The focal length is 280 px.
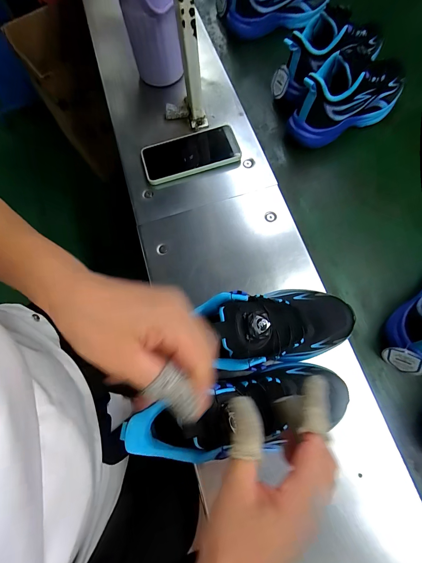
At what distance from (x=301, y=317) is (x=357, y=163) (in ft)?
1.058

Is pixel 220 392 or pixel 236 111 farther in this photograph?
pixel 236 111

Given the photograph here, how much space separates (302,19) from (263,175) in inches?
15.41

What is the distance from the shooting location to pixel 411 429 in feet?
1.156

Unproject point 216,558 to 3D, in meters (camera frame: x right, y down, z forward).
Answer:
(0.003, 0.170, 0.170)

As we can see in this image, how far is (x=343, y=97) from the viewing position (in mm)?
418

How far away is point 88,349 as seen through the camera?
172 millimetres

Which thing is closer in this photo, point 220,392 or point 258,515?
point 258,515

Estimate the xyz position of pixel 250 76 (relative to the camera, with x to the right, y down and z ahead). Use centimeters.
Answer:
(8.6, -44.2, 59.5)

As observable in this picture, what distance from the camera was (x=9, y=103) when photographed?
146.3 cm

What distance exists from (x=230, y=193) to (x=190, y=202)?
68mm

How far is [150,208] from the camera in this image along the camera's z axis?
0.451 m

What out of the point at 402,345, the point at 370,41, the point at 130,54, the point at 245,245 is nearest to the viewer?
the point at 402,345

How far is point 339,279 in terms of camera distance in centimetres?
42.8

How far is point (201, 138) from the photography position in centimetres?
49.0

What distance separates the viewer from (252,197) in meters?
0.445

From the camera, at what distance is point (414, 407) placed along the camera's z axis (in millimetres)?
360

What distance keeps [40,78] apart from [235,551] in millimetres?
1215

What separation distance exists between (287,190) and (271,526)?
438 millimetres

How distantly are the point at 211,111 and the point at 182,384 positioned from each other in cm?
51.8

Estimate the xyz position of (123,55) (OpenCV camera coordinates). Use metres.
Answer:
(-0.178, -0.458, 0.560)

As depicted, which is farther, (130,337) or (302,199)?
(302,199)

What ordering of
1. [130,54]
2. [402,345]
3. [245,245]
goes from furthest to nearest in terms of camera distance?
[130,54], [245,245], [402,345]
